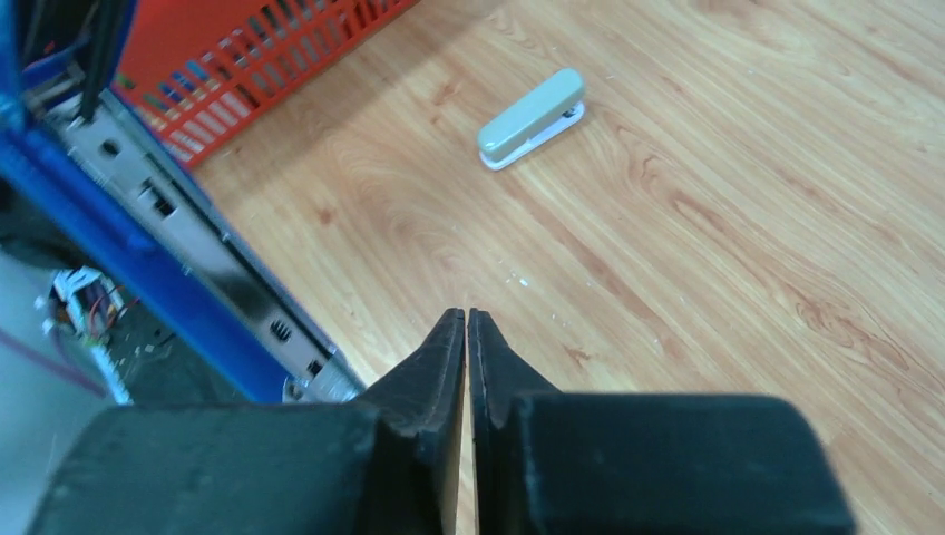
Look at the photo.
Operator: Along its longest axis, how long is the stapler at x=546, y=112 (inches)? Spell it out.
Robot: four inches
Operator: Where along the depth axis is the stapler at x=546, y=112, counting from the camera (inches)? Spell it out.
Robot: sixteen inches
